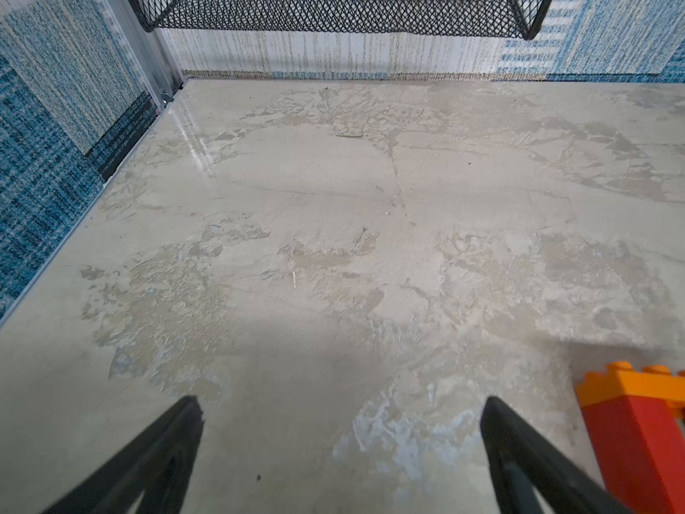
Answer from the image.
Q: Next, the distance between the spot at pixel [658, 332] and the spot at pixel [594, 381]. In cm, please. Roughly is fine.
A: About 7 cm
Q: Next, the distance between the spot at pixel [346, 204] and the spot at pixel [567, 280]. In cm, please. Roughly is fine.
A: About 16 cm
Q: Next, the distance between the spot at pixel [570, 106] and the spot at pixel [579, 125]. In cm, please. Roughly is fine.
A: About 4 cm
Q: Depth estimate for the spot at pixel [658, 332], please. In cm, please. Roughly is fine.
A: About 17 cm
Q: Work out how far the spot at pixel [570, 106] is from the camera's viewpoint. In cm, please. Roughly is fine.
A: About 30 cm
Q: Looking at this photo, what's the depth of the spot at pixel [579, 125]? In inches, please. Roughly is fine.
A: About 11 in
